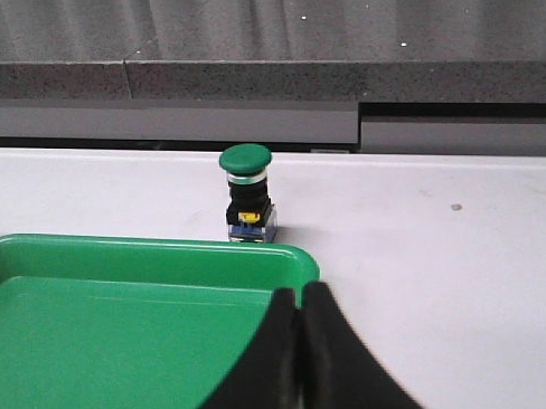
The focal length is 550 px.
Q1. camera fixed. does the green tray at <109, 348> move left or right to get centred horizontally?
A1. right

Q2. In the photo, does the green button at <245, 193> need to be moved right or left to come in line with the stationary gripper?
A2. right

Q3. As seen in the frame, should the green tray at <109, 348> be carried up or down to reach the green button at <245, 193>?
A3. up

